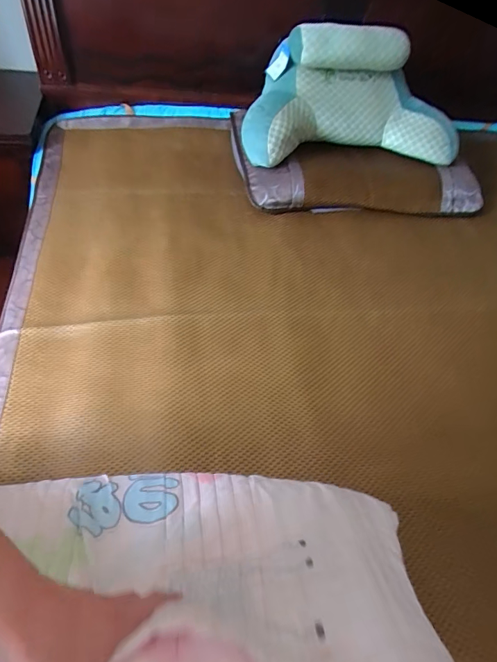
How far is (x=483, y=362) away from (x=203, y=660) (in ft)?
2.617

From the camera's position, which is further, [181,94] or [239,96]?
[239,96]

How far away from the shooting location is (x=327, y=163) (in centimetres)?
109.1

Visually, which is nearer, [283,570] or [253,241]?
[283,570]

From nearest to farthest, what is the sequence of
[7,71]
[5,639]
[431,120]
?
[5,639] < [431,120] < [7,71]

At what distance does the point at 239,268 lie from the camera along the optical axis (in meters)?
0.894

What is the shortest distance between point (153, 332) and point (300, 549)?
499 millimetres

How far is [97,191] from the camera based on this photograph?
1.027 m

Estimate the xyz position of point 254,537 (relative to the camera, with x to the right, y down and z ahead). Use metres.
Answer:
(0.007, 0.244, 0.460)

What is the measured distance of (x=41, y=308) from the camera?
2.690 feet

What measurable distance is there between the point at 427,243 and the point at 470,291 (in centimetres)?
16.7

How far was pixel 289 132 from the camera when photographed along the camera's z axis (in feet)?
3.256

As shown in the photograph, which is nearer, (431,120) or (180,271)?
(180,271)

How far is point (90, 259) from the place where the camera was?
0.917 m

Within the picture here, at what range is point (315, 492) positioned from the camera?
52.1 cm

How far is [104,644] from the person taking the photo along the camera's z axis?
29.3 cm

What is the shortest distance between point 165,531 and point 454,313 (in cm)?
75.1

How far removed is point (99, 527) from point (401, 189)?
3.585ft

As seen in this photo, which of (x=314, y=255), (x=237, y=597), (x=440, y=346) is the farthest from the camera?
(x=314, y=255)

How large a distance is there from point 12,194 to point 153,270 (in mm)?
685

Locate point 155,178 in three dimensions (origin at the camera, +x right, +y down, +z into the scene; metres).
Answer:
(-0.241, -0.393, 1.002)

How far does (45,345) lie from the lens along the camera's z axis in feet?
2.498

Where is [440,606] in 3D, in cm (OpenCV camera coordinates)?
(29.5, 42.4, 59.7)
